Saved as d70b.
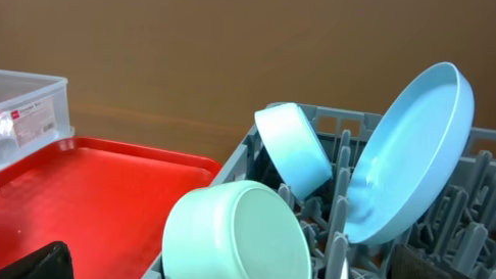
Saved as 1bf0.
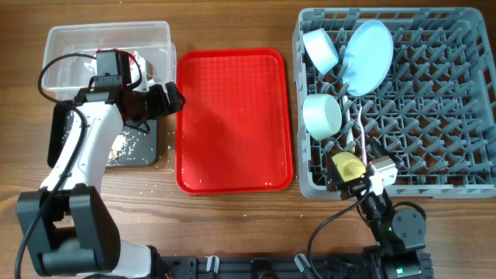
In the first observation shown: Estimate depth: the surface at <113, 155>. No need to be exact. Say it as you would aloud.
Twenty-one inches.
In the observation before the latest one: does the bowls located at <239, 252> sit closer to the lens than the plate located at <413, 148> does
Yes.
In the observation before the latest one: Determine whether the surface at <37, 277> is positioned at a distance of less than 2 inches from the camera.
No.
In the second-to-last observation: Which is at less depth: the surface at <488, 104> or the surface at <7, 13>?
The surface at <488, 104>.
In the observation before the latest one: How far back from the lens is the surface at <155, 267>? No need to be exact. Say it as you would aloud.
Eight inches.
